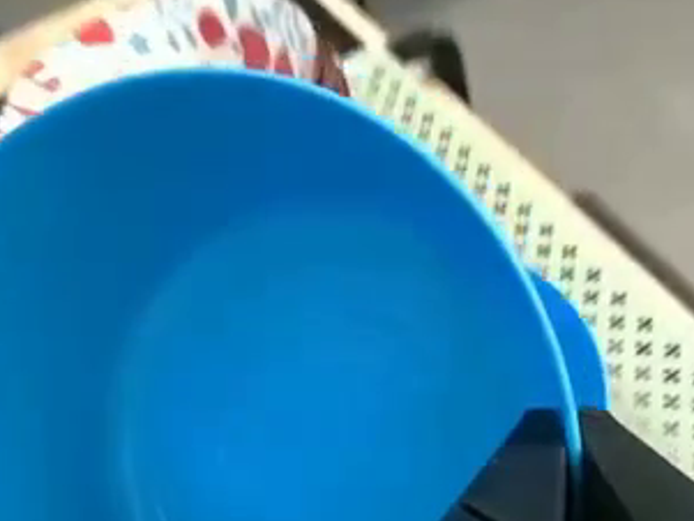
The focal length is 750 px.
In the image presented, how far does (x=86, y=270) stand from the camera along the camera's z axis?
154 millimetres

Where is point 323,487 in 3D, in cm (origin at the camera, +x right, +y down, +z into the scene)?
(-0.4, 4.5, 14.9)

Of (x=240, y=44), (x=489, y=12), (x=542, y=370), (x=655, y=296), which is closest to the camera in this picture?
(x=542, y=370)

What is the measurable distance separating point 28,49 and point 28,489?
0.683m

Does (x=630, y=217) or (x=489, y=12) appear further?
(x=489, y=12)

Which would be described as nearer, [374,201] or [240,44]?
[374,201]

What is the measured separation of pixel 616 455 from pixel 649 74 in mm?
1920

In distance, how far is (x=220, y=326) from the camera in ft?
0.517

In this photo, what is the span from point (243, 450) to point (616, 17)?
207.3 centimetres

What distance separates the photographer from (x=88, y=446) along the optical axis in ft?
0.523

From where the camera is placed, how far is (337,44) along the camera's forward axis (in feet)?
2.113

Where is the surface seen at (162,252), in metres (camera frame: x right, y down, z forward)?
(-0.035, -0.001, 0.156)

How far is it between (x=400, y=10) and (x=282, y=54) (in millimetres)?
1966

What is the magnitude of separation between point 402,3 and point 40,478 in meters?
2.186

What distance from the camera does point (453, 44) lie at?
600 mm

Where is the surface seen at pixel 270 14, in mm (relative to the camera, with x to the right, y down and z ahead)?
(-28, -96, 312)

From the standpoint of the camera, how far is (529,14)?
2.040 m

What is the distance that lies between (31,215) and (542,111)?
1771 millimetres

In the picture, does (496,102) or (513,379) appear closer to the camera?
(513,379)

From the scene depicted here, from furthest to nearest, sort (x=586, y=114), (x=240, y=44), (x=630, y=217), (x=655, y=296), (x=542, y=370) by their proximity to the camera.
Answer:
(x=586, y=114) > (x=630, y=217) > (x=240, y=44) > (x=655, y=296) > (x=542, y=370)

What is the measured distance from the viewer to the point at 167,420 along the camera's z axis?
16.1cm

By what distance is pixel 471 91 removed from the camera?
189.7 cm

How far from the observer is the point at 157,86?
128mm
